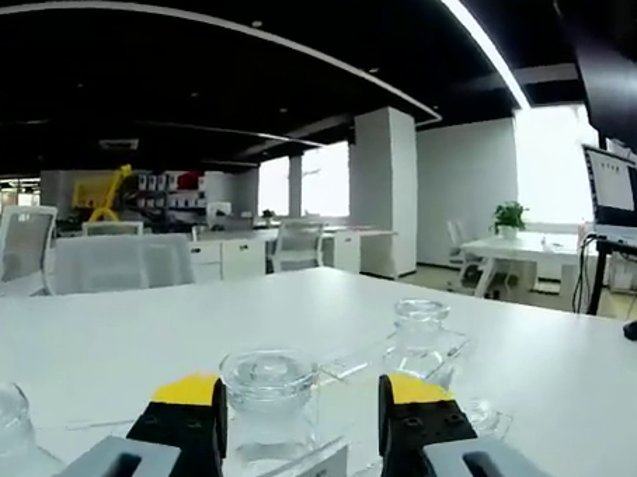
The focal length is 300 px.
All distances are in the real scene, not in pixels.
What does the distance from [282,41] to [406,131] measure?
2442 mm

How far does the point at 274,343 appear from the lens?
0.47 m

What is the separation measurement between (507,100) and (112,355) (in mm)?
5005

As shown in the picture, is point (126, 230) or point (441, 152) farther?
point (441, 152)

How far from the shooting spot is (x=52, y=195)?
3949 mm

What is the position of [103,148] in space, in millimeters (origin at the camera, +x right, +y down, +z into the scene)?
(-4226, -1784, 4527)

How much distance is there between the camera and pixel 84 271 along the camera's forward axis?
69.3cm

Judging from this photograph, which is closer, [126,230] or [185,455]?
[185,455]

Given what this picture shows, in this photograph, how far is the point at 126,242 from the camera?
31.48 inches

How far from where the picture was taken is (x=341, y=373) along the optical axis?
0.38 m

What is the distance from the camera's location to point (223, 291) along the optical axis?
2.625 feet

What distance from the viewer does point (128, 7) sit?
4.925 feet

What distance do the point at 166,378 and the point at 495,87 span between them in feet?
14.87

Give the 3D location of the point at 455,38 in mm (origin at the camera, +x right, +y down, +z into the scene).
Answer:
(1487, -2090, 2368)

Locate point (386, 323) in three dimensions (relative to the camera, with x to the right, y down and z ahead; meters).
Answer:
(0.139, 0.171, 0.574)

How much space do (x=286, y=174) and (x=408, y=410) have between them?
5.76 m

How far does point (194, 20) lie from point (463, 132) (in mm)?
4350

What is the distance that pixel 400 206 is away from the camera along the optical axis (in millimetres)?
4131

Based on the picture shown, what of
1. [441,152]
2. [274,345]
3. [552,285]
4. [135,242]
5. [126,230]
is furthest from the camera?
[441,152]

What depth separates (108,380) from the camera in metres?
0.28

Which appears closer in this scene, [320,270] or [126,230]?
[320,270]

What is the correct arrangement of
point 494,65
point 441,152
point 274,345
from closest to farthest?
point 274,345 < point 494,65 < point 441,152

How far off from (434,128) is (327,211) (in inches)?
99.86
